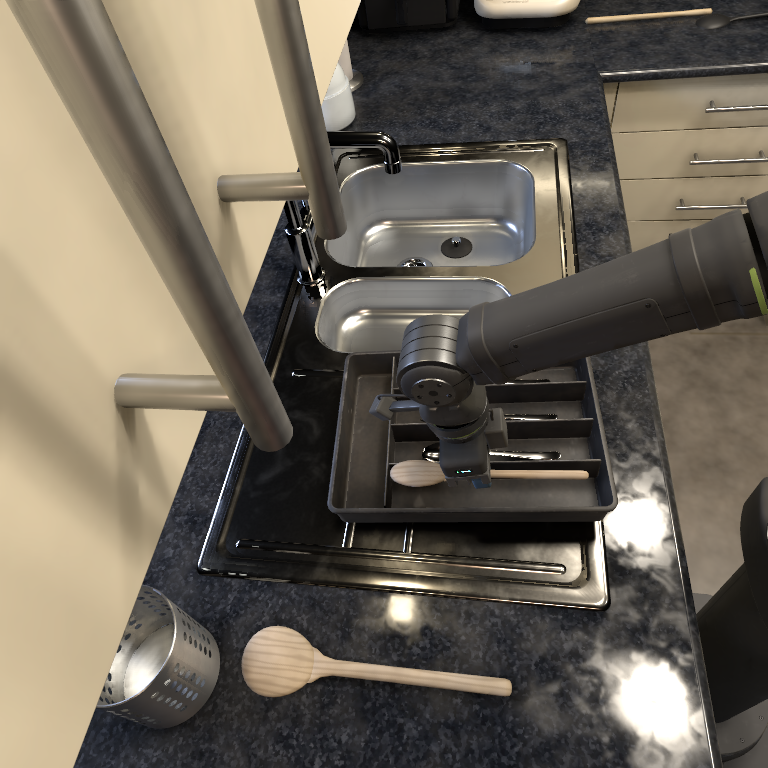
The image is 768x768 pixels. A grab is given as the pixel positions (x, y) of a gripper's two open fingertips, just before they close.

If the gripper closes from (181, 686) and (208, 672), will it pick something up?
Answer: No

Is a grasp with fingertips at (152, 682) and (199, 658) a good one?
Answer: No

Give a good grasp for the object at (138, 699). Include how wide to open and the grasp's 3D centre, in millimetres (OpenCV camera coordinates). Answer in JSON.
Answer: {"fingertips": [[171, 630], [197, 619]], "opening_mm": 29, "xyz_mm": [-214, 259, 642]}

